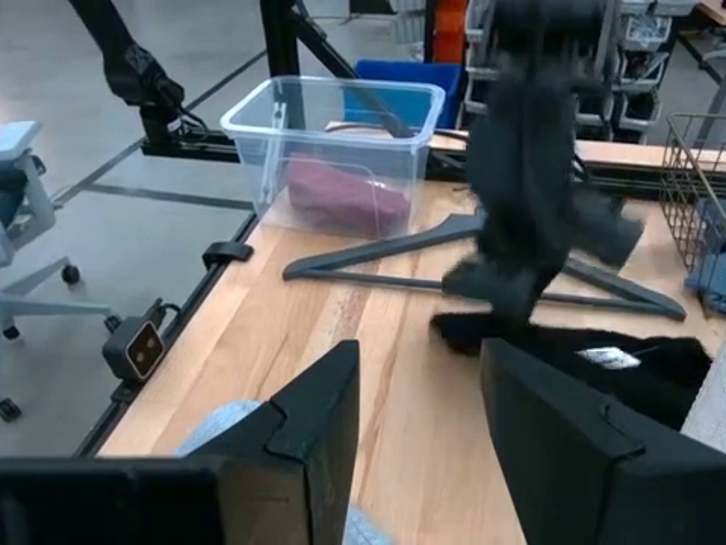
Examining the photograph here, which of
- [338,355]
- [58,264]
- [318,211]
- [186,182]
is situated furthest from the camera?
[186,182]

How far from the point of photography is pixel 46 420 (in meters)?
1.50

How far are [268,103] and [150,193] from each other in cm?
209.8

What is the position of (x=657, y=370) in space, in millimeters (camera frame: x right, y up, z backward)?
(285, -94, -462)

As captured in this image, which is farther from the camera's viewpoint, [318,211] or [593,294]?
[318,211]

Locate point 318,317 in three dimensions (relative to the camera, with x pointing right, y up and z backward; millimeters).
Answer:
(-49, -50, -547)

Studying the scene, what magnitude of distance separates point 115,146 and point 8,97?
146.0 cm

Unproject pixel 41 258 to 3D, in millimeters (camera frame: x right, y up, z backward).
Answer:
(-1404, 63, -2143)

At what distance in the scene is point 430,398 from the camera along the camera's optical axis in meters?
0.46

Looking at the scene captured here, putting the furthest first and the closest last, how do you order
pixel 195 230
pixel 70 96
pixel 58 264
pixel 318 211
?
pixel 70 96 > pixel 195 230 > pixel 58 264 > pixel 318 211

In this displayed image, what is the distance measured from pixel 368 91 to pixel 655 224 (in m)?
0.44

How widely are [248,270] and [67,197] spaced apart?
2412 millimetres

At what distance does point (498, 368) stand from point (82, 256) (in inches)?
94.62

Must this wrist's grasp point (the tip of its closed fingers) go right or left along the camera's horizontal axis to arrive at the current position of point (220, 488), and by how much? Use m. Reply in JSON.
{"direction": "left", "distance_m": 0.023}

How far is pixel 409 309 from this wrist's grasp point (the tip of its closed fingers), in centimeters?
44.3

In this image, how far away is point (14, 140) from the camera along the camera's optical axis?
4.336ft

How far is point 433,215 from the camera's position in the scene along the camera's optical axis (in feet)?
2.27

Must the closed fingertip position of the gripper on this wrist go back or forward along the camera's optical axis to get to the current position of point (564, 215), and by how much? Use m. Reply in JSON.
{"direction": "forward", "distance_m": 0.234}

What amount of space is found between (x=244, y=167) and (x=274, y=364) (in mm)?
275

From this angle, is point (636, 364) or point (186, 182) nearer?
point (636, 364)

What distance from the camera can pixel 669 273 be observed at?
1.891ft

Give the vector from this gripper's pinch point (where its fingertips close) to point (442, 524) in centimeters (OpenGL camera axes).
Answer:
(4.8, -17.3, -26.0)

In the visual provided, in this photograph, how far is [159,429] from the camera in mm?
445

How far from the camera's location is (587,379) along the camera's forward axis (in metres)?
0.46

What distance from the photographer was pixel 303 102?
734mm

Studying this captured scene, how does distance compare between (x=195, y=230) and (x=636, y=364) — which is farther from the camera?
(x=195, y=230)

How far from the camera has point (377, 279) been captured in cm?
58.4
